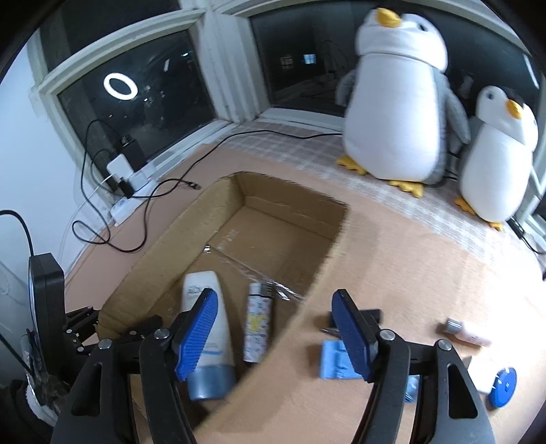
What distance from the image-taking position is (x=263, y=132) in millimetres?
467

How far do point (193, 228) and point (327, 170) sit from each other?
228mm

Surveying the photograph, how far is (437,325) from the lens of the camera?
0.509 ft

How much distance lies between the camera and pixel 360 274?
0.212 meters

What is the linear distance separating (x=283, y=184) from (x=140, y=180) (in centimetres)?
32.6

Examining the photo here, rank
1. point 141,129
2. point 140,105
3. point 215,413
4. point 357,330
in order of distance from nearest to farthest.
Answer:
point 357,330, point 215,413, point 140,105, point 141,129

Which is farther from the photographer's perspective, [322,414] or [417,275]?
[417,275]

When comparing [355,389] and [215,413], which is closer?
[215,413]

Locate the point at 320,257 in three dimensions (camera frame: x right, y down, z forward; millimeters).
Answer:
(51, 21, 228)

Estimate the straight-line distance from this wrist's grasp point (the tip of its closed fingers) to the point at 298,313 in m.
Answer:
0.025

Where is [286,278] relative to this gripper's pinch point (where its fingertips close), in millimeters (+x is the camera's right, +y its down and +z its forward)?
(13, 7, 90)

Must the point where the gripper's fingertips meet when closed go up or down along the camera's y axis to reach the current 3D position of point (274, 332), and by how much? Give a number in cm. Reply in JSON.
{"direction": "down", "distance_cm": 5.4}

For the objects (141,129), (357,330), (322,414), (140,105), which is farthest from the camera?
(141,129)

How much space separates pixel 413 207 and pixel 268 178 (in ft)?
0.681

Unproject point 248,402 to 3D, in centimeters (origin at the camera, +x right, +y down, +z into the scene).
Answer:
(-2.3, 15.3, 15.2)

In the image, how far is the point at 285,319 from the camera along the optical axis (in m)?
0.193

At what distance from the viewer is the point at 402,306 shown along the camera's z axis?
17.9 centimetres

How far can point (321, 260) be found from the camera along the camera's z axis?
22.4 cm

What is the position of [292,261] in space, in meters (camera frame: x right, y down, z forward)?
(0.021, 0.026, 0.231)

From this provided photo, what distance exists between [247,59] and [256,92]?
10.1cm

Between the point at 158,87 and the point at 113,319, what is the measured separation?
504mm

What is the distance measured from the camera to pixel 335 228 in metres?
0.222

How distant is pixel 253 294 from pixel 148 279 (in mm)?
125

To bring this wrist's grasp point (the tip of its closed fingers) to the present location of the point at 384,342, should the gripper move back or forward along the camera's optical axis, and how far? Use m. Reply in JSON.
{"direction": "back", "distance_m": 0.064}

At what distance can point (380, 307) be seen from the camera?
18.6cm

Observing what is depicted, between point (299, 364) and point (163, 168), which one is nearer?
point (299, 364)

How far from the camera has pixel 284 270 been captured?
0.740ft
